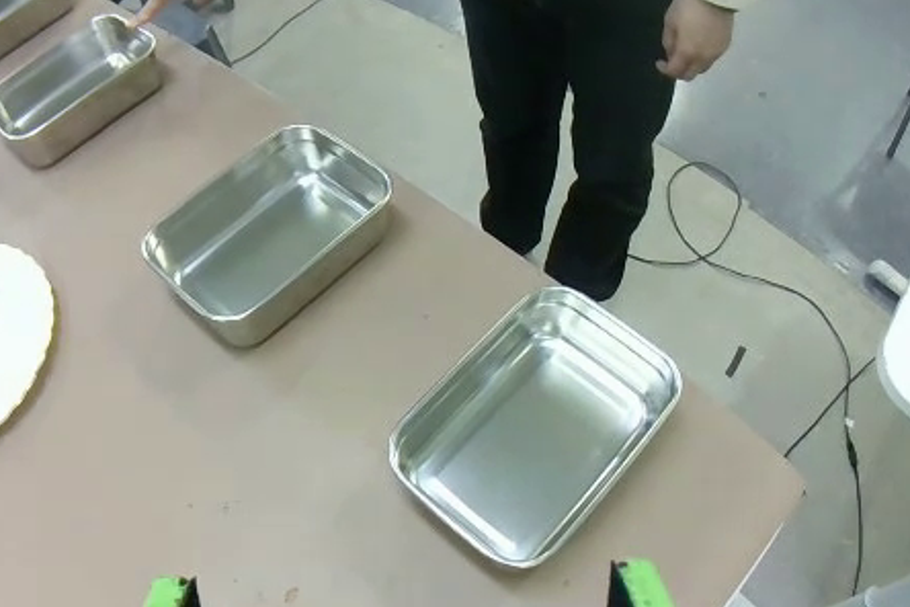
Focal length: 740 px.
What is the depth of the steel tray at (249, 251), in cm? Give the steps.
Physical span ~ 19.0 cm
Edge pixels: (187, 302), (360, 154)
Span in pixels = sqrt((360 - 187)**2 + (302 - 154)**2) = 228 px
Depth = focal length * physical span / span in pixels = 740 * 19.0 / 228 = 61.7 cm
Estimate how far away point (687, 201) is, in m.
1.729
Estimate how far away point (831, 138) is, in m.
1.798
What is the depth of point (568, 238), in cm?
137.3
